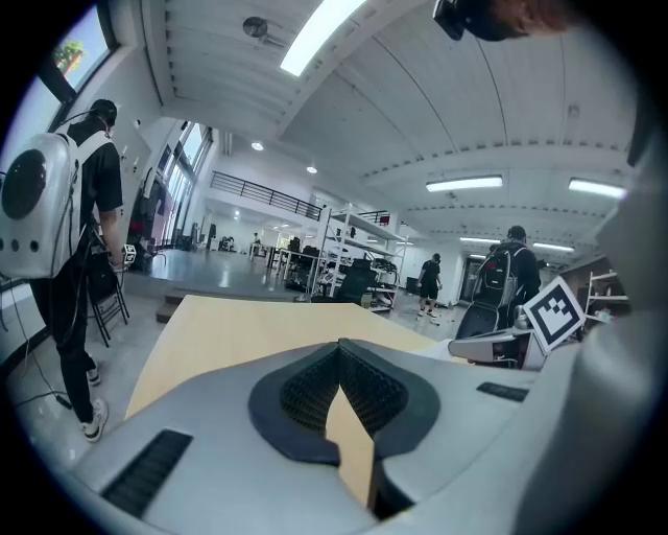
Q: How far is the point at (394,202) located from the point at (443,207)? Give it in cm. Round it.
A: 123 cm
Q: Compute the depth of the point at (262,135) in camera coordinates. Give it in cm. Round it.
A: 181 cm
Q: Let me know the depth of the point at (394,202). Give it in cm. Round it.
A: 381 cm
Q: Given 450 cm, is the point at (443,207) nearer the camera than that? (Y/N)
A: Y
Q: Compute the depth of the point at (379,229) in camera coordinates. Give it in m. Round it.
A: 3.05 m
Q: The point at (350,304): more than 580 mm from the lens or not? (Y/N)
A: Y
